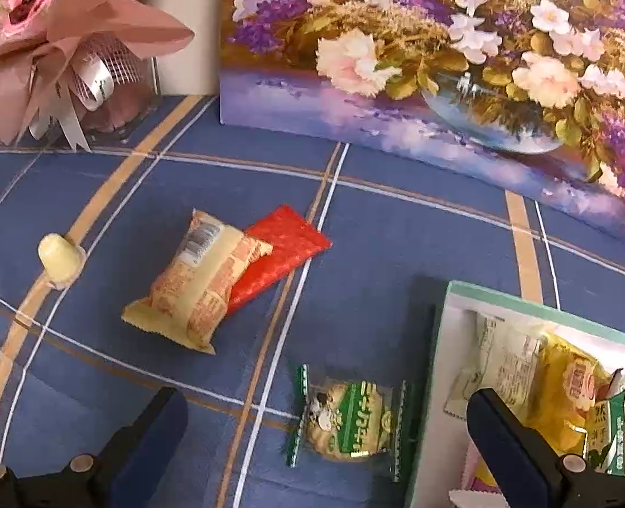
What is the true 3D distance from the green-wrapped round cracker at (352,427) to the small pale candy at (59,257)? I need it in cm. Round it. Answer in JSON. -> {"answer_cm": 27}
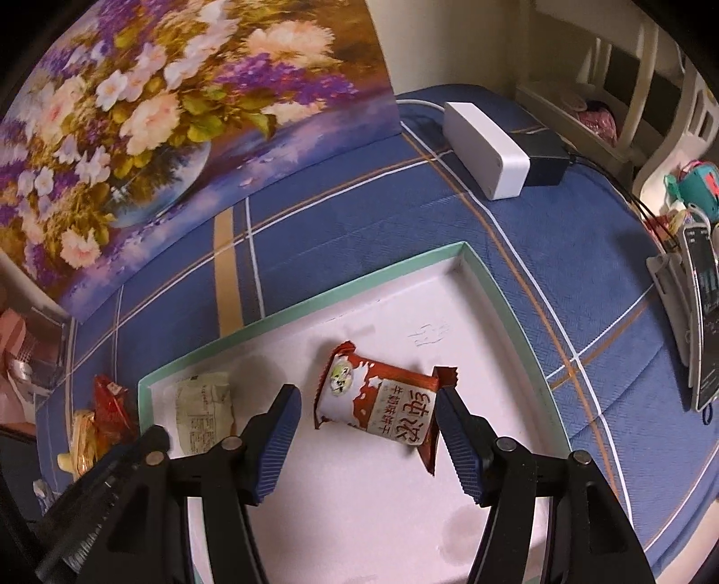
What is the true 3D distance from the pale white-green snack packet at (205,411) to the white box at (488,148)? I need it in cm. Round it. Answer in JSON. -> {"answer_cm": 30}
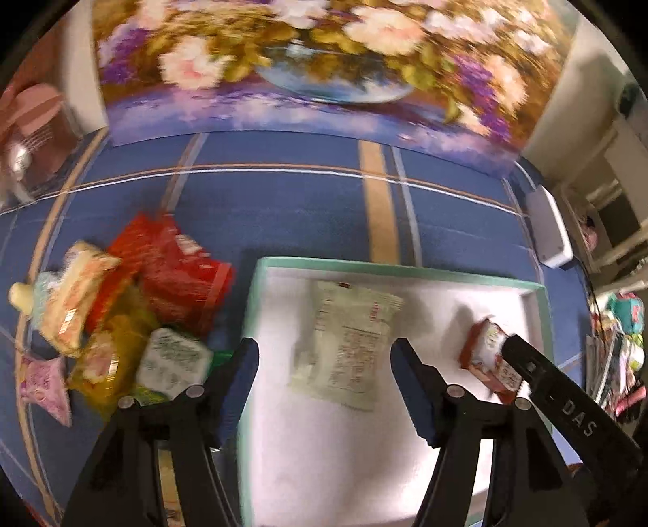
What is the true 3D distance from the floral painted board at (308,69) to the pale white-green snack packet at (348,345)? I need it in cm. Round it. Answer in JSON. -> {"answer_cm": 26}
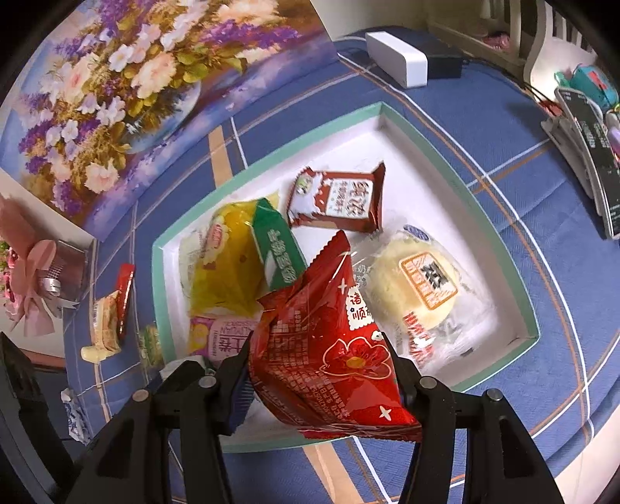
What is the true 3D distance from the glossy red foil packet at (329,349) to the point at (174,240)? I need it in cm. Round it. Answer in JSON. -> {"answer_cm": 24}
